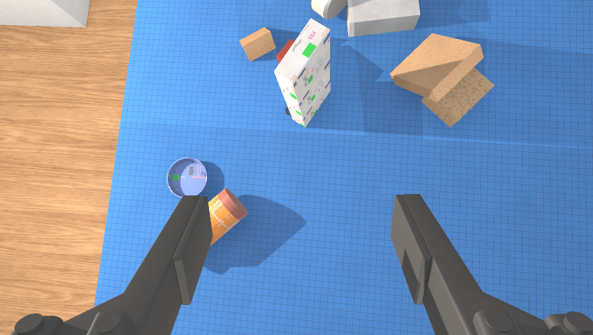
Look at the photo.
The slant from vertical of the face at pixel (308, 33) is 90 degrees.
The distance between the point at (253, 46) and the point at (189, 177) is 24cm.
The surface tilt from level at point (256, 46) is 90 degrees.
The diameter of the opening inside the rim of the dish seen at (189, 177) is 7cm.
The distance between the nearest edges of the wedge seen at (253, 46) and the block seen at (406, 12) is 13cm.
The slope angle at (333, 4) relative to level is 90 degrees.
